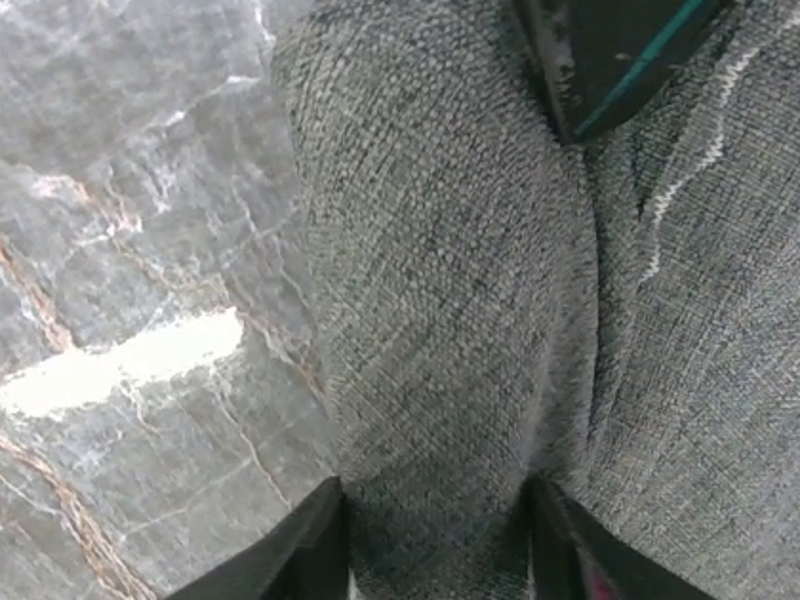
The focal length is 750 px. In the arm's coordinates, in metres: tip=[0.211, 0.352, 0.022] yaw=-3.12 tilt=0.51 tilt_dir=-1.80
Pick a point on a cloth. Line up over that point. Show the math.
Cloth: at (760, 317)
Where the gripper would land: (440, 498)
Gap right in the picture ≈ 0.066 m
Gap up in the picture ≈ 0.033 m
Picture right, in the arm's axes = (cos(yaw), sin(yaw)) = (cos(-3.12), sin(-3.12)) = (-1.000, -0.022)
Picture up, in the arm's axes = (-sin(yaw), cos(yaw)) = (0.022, -1.000)
Move = gap right × picture right + gap up × picture up = 0.066 × (-1.000, -0.022) + 0.033 × (0.022, -1.000) = (-0.065, -0.034) m
Target = tip + move = (0.211, 0.352) + (-0.065, -0.034) = (0.146, 0.318) m
Distance to move = √((-0.065)² + (-0.034)²) = 0.073 m
Lined up before the move (within 0.02 m)? 0.073 ≥ 0.02, so no
